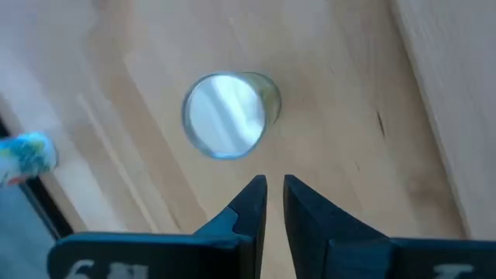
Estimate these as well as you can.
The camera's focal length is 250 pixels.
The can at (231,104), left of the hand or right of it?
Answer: left
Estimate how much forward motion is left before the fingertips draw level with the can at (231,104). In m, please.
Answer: 0.091
